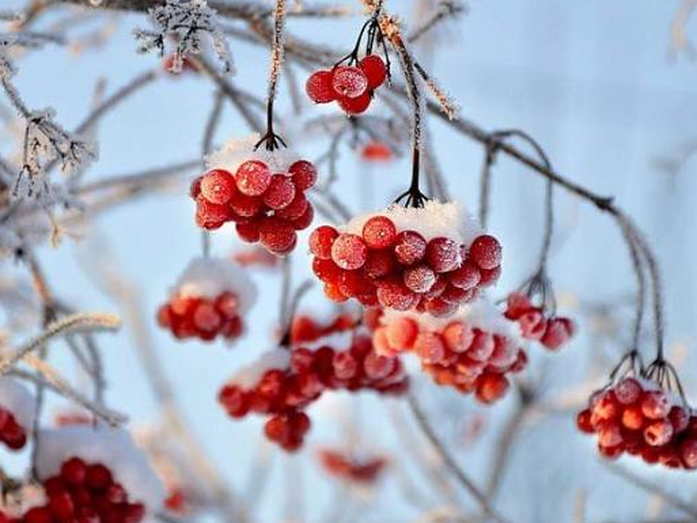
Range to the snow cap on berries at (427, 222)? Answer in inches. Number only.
16
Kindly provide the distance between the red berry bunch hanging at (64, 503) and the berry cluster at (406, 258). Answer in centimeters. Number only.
17
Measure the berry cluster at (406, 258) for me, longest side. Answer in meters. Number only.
0.05
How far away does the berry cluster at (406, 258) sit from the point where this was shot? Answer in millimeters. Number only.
389
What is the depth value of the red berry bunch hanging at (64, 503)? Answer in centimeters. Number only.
49
